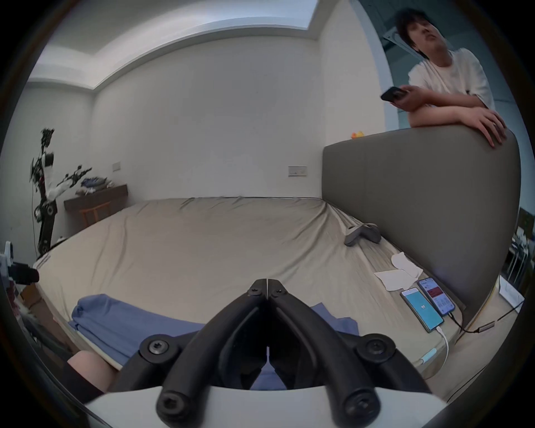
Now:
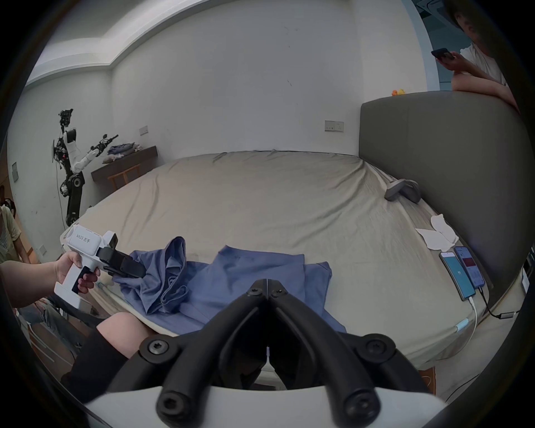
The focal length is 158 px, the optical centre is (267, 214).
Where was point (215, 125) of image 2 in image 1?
[184, 169]
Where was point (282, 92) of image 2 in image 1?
[249, 139]
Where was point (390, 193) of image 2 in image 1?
[349, 239]
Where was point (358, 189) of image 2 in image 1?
[318, 238]
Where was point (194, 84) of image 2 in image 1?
[167, 125]
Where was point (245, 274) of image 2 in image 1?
hidden
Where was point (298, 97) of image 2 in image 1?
[263, 144]
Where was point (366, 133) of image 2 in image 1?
[328, 176]
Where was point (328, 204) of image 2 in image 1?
[287, 258]
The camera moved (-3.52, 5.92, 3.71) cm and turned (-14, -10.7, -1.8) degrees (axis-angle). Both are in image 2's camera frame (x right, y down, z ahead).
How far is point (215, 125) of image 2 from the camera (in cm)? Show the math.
Same point in image 1: (184, 169)
Lens distortion: too large to triangulate
Estimated depth ≈ 134.6 cm
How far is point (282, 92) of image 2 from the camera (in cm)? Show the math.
Same point in image 1: (249, 139)
Lens distortion: too large to triangulate
Estimated depth ≈ 111.0 cm
